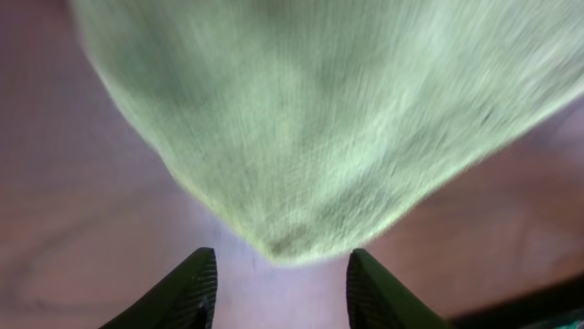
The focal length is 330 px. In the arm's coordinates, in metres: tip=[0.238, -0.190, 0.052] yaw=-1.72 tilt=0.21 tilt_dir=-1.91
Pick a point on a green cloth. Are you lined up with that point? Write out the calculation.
Green cloth: at (317, 87)
Where the gripper would land: (248, 159)
Offset right in the picture ≈ 0.029 m
Offset up in the picture ≈ 0.033 m
Picture right, in the arm's axes = (cos(yaw), sin(yaw)) = (cos(-1.72), sin(-1.72)) = (-0.149, -0.989)
Picture up, in the arm's axes = (-sin(yaw), cos(yaw)) = (0.989, -0.149)
Move = offset right · picture right + offset up · picture up = 0.029 · (-0.149, -0.989) + 0.033 · (0.989, -0.149) = (0.028, -0.034) m
New position = tip + move = (0.238, -0.190) + (0.028, -0.034) = (0.266, -0.224) m
Length of the move = √(0.028² + (-0.034)²) = 0.044 m
Lined up (within 0.02 m)? 0.044 ≥ 0.02, so no
